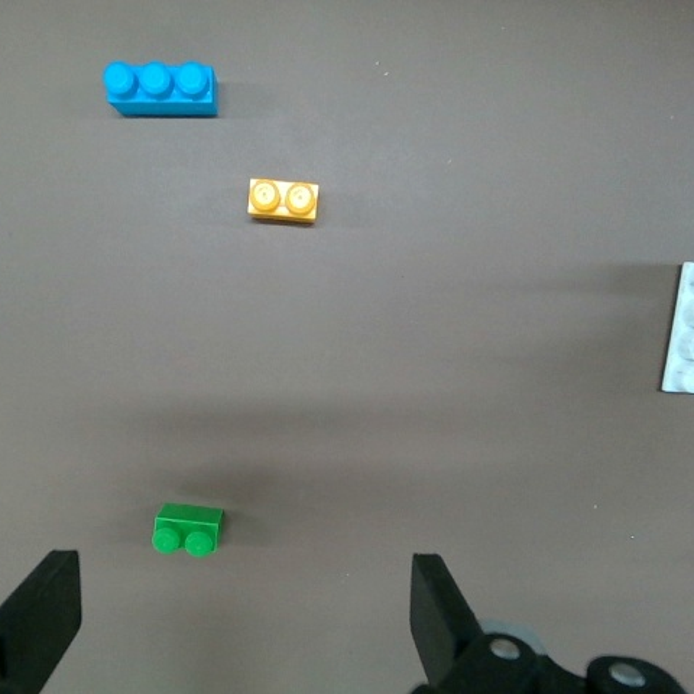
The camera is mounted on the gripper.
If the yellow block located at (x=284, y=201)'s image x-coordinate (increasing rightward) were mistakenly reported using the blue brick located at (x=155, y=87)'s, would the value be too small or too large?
too small
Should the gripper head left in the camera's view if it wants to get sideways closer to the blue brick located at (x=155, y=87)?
yes
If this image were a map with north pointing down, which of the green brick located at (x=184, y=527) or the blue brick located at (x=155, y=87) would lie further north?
the green brick
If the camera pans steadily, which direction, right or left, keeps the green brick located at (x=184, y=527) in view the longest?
left
